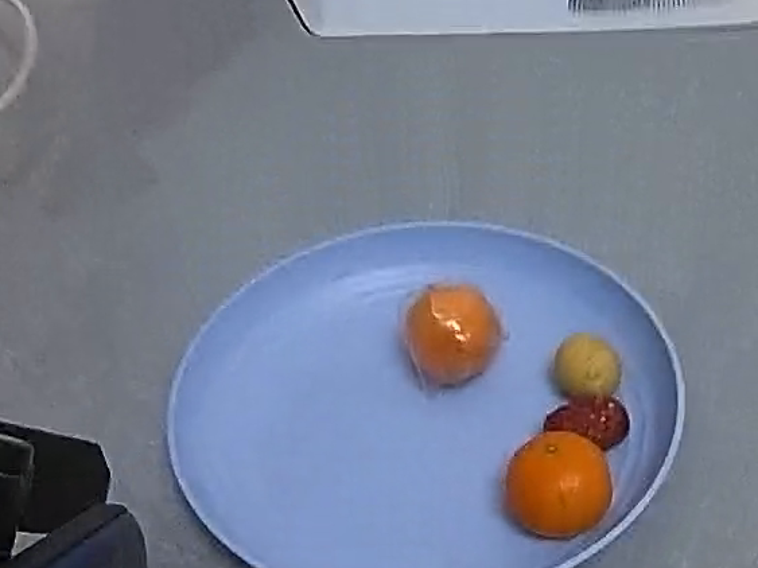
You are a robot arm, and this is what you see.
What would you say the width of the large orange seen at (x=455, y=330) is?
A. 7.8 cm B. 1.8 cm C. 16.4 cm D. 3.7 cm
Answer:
D
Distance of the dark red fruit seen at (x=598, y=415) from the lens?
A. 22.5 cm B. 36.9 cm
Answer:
B
